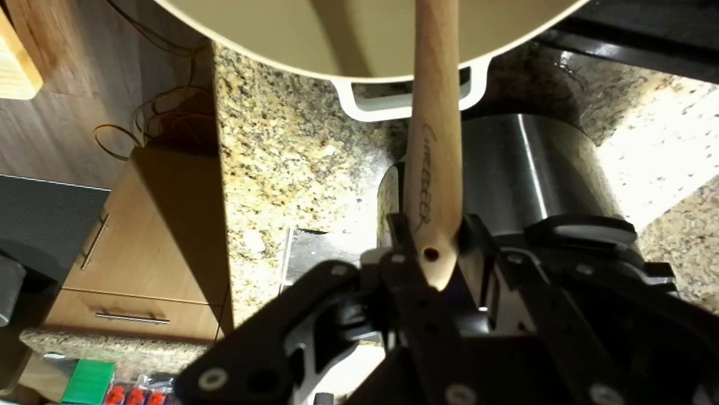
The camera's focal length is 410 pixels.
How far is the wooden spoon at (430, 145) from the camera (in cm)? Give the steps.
Actual span: about 2.1 cm
Endpoints: (408, 145), (460, 145)
Apparent span = 460 - 408 = 52 px
Depth = focal length * actual span / apparent span = 410 * 2.1 / 52 = 16.6 cm
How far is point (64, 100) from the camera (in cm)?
157.2
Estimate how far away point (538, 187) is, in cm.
35.8
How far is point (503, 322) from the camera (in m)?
0.12
